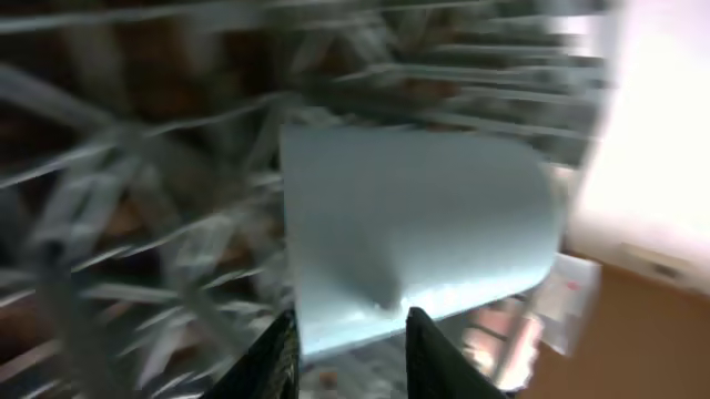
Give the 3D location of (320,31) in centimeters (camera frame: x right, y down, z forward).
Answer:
(-1.8, -8.5, 18.1)

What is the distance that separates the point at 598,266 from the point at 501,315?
0.838 meters

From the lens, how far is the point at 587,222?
89.1 centimetres

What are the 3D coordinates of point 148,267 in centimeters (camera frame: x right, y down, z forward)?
(-8.6, 2.8, 14.9)

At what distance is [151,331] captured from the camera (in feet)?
0.510

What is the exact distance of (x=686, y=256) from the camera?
2.593 ft

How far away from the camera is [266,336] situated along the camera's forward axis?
0.251ft

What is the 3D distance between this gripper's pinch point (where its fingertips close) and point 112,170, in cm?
10.2

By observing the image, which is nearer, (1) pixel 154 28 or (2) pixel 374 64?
(1) pixel 154 28

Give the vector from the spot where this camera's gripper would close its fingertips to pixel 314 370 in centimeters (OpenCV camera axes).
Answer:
(-2.8, 8.7, 15.9)

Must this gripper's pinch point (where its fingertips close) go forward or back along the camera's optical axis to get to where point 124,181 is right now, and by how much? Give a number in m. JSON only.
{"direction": "forward", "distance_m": 0.037}

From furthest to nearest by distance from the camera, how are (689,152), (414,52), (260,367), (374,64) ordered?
1. (689,152)
2. (414,52)
3. (374,64)
4. (260,367)

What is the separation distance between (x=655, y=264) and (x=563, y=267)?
426 millimetres

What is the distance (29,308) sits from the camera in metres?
0.125

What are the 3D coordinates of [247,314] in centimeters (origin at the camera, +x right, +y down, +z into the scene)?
(-5.7, 6.1, 19.1)

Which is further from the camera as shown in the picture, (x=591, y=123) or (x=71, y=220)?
(x=591, y=123)

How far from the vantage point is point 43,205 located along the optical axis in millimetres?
116

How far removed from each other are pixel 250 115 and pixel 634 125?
1.852ft

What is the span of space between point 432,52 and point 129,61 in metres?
0.192

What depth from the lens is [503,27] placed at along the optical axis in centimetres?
29.5

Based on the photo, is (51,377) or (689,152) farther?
(689,152)

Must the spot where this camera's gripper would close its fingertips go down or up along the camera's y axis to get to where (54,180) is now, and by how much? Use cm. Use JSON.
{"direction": "up", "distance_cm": 4.0}

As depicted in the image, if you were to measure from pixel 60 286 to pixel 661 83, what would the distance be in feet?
1.899

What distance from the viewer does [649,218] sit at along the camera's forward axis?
0.721 metres

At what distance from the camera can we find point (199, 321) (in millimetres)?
171

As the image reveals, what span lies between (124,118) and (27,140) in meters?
0.029

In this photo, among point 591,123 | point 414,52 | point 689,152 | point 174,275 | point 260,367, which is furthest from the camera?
point 689,152
